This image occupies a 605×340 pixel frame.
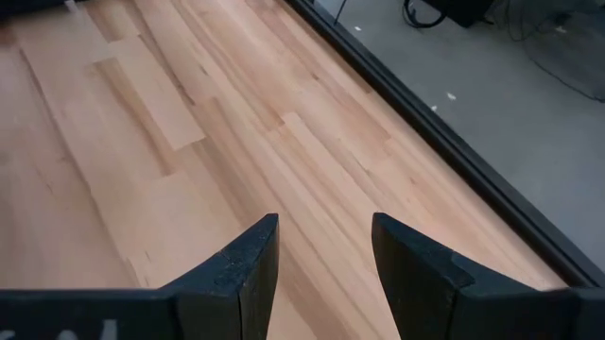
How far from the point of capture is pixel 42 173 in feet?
1.037

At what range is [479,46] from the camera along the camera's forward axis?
2.106 meters

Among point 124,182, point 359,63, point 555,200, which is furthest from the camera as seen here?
point 555,200

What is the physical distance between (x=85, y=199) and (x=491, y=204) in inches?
18.58

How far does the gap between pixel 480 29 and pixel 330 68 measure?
2328 mm

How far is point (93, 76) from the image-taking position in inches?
15.27

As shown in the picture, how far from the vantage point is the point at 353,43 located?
1.583 ft

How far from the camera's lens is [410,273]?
7.8cm

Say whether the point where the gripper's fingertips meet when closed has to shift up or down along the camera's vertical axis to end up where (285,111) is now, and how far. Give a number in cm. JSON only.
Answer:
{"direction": "up", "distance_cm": 9.9}

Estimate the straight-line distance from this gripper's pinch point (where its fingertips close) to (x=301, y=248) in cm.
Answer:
22.3

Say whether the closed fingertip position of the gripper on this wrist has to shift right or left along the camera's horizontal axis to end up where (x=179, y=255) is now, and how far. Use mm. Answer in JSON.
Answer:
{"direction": "left", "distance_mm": 129}

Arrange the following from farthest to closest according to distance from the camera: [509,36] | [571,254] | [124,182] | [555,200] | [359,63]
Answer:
1. [509,36]
2. [555,200]
3. [359,63]
4. [571,254]
5. [124,182]

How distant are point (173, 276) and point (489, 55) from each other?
2.452 metres

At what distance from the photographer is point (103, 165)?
332 mm

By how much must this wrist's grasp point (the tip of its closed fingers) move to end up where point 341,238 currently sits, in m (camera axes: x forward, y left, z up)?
(0.228, -0.035, -0.055)

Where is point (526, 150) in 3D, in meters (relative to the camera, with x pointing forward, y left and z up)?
(1.703, -1.269, 0.121)

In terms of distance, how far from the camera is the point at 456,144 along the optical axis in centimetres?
41.2

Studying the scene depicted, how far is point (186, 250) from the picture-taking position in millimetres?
303

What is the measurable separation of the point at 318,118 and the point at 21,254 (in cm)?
34.5

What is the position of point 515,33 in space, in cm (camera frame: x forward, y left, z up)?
(226.5, -161.2, 103.7)

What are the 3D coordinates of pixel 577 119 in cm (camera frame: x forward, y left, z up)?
(191.0, -174.5, 33.2)

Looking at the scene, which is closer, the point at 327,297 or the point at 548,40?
the point at 327,297

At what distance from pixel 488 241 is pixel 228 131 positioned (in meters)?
0.344

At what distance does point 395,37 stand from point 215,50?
6.099ft

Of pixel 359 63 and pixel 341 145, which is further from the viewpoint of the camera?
pixel 359 63

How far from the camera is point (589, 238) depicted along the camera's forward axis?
1.493 metres

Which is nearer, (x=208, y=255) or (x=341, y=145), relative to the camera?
(x=208, y=255)
